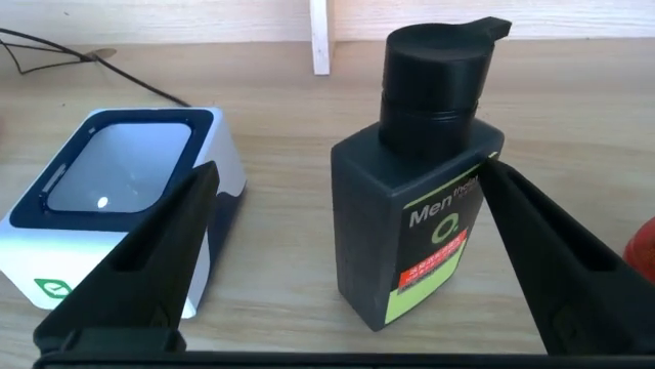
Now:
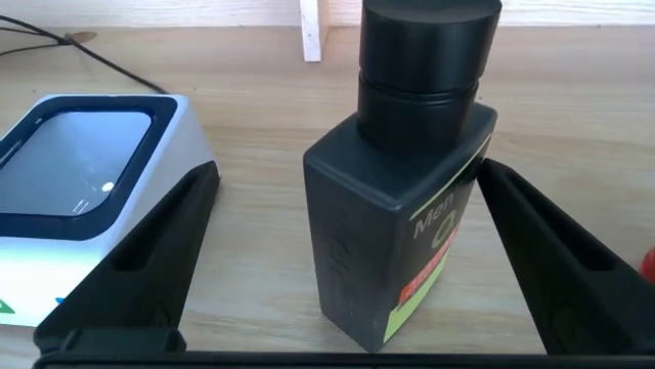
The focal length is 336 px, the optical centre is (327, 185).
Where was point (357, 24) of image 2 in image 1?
[362, 40]
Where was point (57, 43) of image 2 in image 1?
[80, 60]
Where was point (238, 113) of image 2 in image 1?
[257, 123]
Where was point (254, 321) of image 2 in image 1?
[286, 305]
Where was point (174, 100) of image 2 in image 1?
[210, 113]
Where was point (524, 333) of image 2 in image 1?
[524, 311]
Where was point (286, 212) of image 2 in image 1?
[307, 212]
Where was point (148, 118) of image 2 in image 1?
[189, 128]
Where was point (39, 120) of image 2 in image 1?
[92, 131]
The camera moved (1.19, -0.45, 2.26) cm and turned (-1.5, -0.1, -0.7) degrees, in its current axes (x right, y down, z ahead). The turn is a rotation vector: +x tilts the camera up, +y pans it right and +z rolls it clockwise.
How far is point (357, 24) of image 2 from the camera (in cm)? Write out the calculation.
In image 1: (362, 40)
Lens distortion: small
Without the rotation = (362, 40) rotated by (1.5, 0.1, 0.7) degrees = (365, 30)
Disparity in x = 365 - 357 = 8 px, too small to triangulate
Depth ≈ 39.2 cm
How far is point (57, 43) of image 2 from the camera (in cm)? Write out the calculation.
In image 1: (80, 60)
Lens distortion: small
Without the rotation = (80, 60) rotated by (1.5, 0.1, 0.7) degrees = (80, 47)
Disparity in x = 80 - 57 = 23 px
Pixels from centre = 80 - 327 = -247 px
Depth = (focal length * move right - pixels from centre * move ahead) / disparity = (336 * 1.19 - (-247) * 2.26) / 23 = (399.84 - (-558.22)) / 23 = 958.06 / 23 = 41.7 cm
